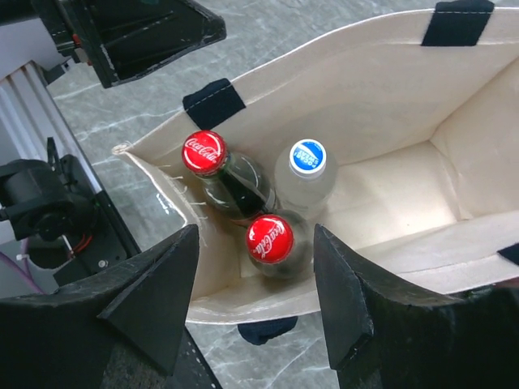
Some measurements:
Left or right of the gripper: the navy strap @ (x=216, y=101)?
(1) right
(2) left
(2)
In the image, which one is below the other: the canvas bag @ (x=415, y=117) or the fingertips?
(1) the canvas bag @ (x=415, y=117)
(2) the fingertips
(2)
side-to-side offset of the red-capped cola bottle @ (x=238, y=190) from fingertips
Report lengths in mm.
16 mm left.
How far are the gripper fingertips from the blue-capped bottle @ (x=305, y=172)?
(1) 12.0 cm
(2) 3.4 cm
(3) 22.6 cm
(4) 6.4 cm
(1)
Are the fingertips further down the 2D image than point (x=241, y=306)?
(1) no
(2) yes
(1)
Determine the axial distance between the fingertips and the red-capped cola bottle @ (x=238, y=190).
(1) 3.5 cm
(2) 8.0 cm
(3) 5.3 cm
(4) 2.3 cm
(2)
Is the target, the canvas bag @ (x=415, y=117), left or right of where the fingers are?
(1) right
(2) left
(1)
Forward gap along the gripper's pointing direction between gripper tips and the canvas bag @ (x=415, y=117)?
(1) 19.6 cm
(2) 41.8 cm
(1)
